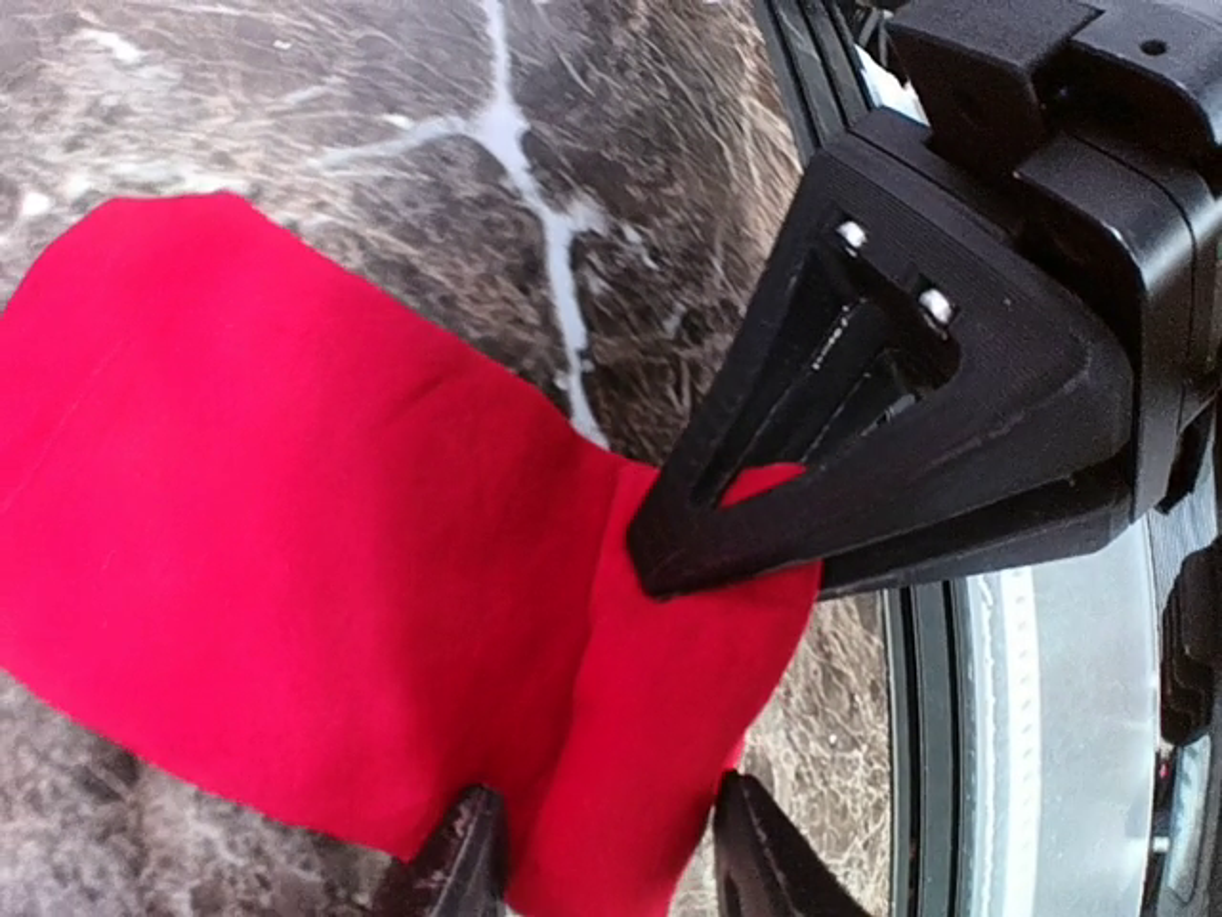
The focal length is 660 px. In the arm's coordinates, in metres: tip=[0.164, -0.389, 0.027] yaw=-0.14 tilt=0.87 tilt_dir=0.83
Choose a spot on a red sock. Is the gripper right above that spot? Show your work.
Red sock: pixel (316, 564)
Going straight down, the gripper lands at: (598, 799)
Offset right in the image ≈ -0.042 m
Offset up in the image ≈ 0.035 m
Image right, in the arm's axes = (cos(yaw), sin(yaw)) = (cos(-0.14), sin(-0.14)) = (0.990, -0.140)
Image up, in the arm's axes = (-sin(yaw), cos(yaw)) = (0.140, 0.990)
Move = offset right × image right + offset up × image up = -0.042 × (0.990, -0.140) + 0.035 × (0.140, 0.990) = (-0.037, 0.041) m
Target = tip + move = (0.164, -0.389) + (-0.037, 0.041) = (0.127, -0.348) m
Length of the move = √((-0.037)² + 0.041²) = 0.055 m
Lined up (within 0.02 m)? 0.055 ≥ 0.02, so no
